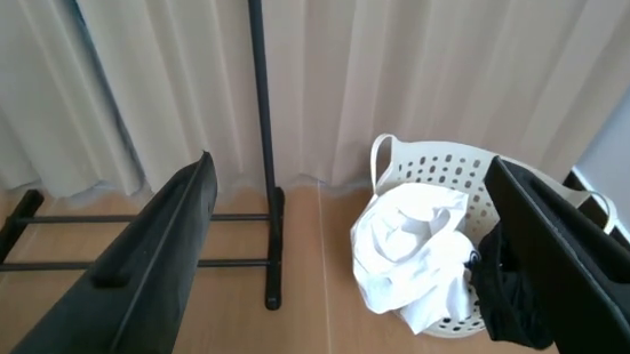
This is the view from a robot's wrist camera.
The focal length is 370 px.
### how far away is the spot at column 304, row 228 from the camera in this shot
A) 2.336 m B) 1.622 m C) 1.126 m D) 0.782 m
C

### Which of the two, the spot at column 499, row 256 or the spot at column 521, row 97, is further from the camera?
A) the spot at column 499, row 256 B) the spot at column 521, row 97
B

### How far into the scene is the spot at column 54, row 278, counting from the camera?
A) 0.447 m B) 0.664 m C) 0.985 m
C

### For the log: distance between the spot at column 54, row 278 and the spot at column 499, row 256?
A) 2.422 m B) 1.609 m C) 1.068 m
C

### Ranking the spot at column 449, row 21 and the spot at column 320, row 98 by distance from the camera, which comes out farther?
A) the spot at column 449, row 21 B) the spot at column 320, row 98
B

